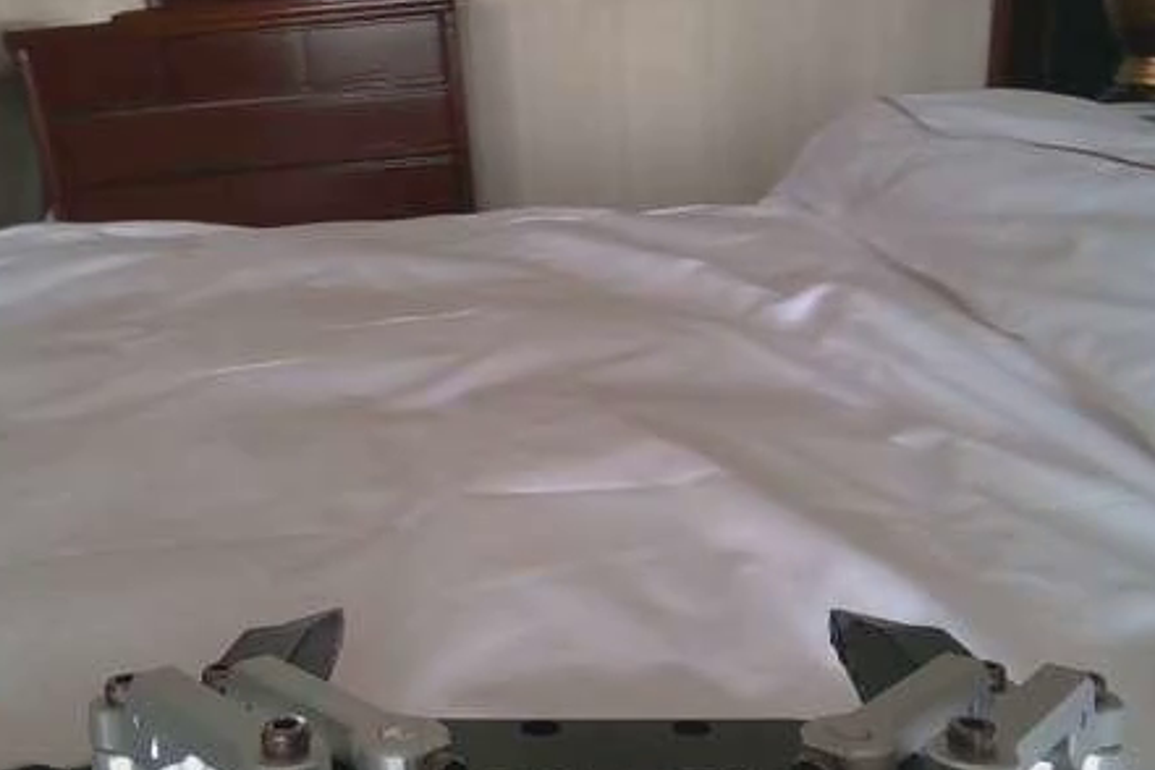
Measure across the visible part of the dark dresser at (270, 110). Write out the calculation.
True size ≈ 114.3 cm
Edge pixels: (32, 124), (463, 99)
Size in pixels = √((463 - 32)² + (124 - 99)²) = 432 px
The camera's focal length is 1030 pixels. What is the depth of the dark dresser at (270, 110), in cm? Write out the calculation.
Depth = focal length × true size / size in pixels = 1030 × 114.3 / 432 = 272.5 cm
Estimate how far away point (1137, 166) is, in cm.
76.7
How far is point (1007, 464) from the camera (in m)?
0.570
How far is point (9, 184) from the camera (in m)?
2.912
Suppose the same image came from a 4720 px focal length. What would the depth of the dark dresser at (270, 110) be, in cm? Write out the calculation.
Depth = focal length × true size / size in pixels = 4720 × 114.3 / 432 = 1248.8 cm
